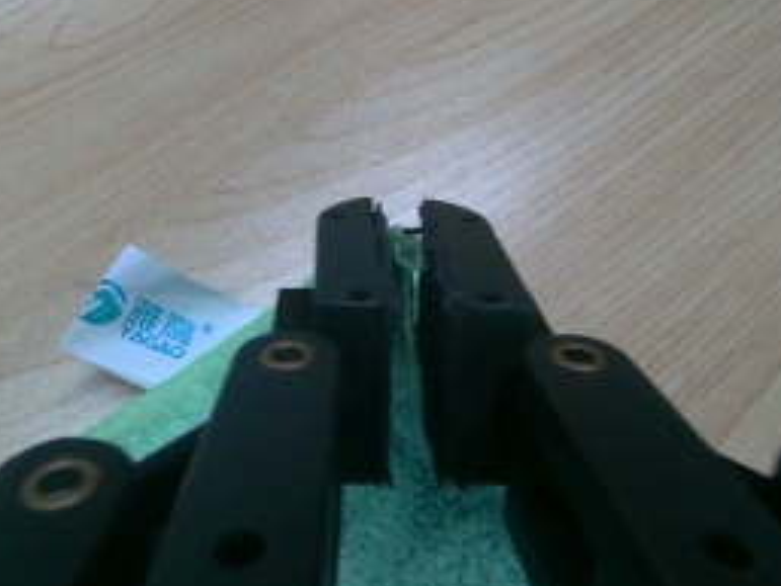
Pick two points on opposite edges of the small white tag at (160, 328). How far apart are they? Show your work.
Real span ≈ 1.8 cm
Endpoints: (133, 381), (187, 276)
Apparent span = √((187 - 133)² + (381 - 276)²) = 118 px
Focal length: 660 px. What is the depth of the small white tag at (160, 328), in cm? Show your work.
Distance = focal length · real span / apparent span = 660 · 1.8 / 118 = 10.1 cm
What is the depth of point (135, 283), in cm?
11.2
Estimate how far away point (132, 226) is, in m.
0.129
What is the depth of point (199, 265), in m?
0.128
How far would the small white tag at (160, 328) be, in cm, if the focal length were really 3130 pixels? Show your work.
Distance = focal length · real span / apparent span = 3130 · 1.8 / 118 = 47.7 cm
